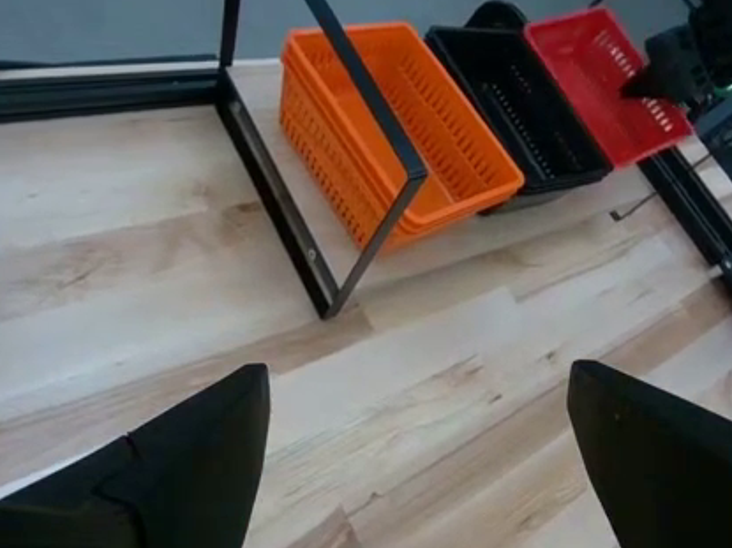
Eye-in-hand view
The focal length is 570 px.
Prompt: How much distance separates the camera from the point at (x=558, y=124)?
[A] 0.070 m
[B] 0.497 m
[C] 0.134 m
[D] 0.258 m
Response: [B] 0.497 m

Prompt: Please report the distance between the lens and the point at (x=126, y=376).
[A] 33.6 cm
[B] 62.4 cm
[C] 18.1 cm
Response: [A] 33.6 cm

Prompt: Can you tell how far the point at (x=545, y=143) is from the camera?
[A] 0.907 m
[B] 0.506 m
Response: [B] 0.506 m

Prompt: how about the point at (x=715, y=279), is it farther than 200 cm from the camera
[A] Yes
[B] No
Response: [B] No

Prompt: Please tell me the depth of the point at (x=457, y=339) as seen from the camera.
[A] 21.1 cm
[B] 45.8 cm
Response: [B] 45.8 cm

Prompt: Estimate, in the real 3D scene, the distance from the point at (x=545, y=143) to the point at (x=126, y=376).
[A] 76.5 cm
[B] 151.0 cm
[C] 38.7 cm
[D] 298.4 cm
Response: [C] 38.7 cm

